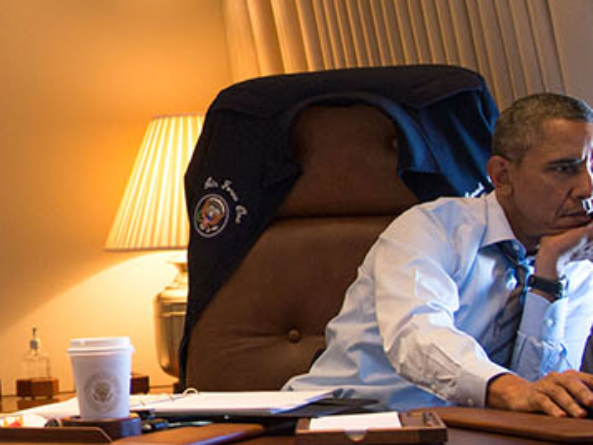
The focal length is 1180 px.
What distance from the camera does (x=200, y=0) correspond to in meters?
3.78

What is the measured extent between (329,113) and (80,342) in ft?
4.53

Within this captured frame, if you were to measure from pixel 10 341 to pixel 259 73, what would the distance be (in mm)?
1122

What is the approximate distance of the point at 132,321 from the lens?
369 cm

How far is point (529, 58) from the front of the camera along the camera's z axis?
2.91 m

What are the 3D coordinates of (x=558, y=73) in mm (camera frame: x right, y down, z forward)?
(636, -360, 2868)

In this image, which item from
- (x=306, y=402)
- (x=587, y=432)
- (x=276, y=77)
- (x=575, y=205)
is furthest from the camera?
(x=276, y=77)

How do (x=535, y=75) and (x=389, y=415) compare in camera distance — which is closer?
(x=389, y=415)

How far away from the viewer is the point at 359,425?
1252mm

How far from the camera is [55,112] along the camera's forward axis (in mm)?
3685

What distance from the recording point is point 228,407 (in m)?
1.48

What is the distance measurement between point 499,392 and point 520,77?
4.76ft

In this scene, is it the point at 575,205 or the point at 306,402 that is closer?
the point at 306,402

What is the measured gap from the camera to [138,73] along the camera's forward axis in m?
3.74

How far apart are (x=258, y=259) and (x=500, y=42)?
89 cm

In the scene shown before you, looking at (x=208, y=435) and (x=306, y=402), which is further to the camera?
(x=306, y=402)

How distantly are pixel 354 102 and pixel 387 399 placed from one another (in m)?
0.72

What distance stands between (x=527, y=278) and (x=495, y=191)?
0.61 feet

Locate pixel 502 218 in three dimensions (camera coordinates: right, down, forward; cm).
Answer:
(41, -1, 237)

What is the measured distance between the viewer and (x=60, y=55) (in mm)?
3710

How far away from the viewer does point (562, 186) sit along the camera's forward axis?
89.3 inches

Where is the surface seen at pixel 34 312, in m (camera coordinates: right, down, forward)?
(-0.81, 0.28, 3.65)

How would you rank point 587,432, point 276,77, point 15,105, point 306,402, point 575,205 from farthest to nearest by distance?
1. point 15,105
2. point 276,77
3. point 575,205
4. point 306,402
5. point 587,432
